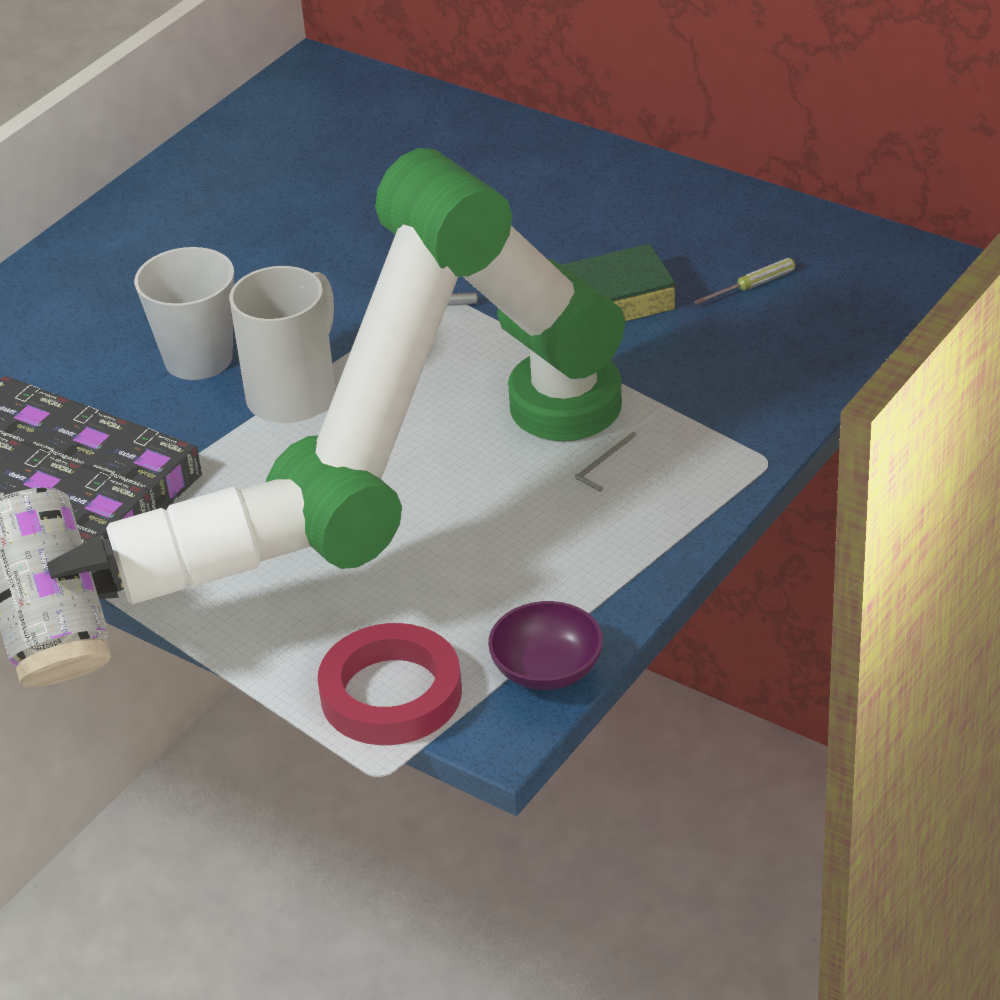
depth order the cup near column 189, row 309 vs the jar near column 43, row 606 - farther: The cup
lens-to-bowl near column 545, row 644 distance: 1.99m
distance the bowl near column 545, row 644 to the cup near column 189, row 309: 0.49m
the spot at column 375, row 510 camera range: 1.96m
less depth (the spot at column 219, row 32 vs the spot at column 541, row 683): The spot at column 541, row 683
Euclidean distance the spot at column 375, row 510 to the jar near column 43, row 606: 0.27m
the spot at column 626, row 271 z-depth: 2.33m
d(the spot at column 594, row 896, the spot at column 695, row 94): 0.92m
